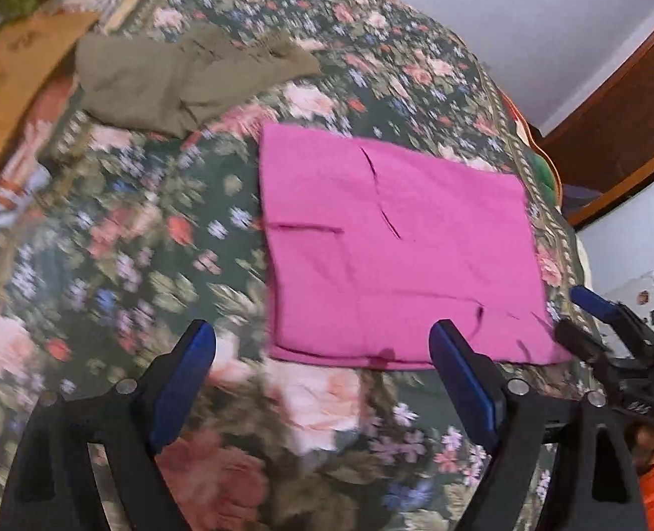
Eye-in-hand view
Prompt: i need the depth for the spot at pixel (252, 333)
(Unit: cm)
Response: 16.0 cm

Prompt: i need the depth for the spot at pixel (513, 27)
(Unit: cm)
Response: 107.1 cm

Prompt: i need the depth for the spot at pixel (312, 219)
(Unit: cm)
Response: 19.5 cm

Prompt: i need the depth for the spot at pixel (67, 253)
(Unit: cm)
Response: 19.8 cm

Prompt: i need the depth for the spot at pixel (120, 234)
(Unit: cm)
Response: 22.5 cm

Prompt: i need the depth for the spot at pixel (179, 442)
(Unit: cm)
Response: 11.5 cm

